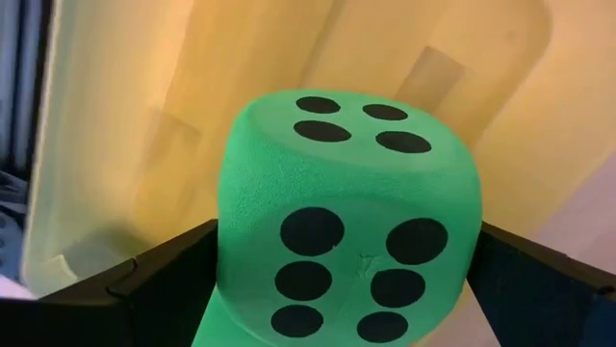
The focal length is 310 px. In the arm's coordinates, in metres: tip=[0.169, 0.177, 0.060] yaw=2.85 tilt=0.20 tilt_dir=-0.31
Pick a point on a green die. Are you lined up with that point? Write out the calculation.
Green die: pixel (347, 222)
Spot straight below the gripper: (339, 230)
Offset right in the picture ≈ 0.005 m
Offset up in the picture ≈ 0.017 m
Picture right, in the arm's axes = (cos(yaw), sin(yaw)) = (cos(2.85), sin(2.85)) = (-0.958, 0.287)
Picture up, in the arm's axes = (-sin(yaw), cos(yaw)) = (-0.287, -0.958)
Move = offset right * picture right + offset up * picture up = 0.005 * (-0.958, 0.287) + 0.017 * (-0.287, -0.958) = (-0.010, -0.015) m
New position = tip + move = (0.169, 0.177) + (-0.010, -0.015) = (0.159, 0.162) m
Length of the move = sqrt((-0.010)^2 + (-0.015)^2) = 0.018 m
Lined up (within 0.02 m)? 0.018 < 0.02, so yes
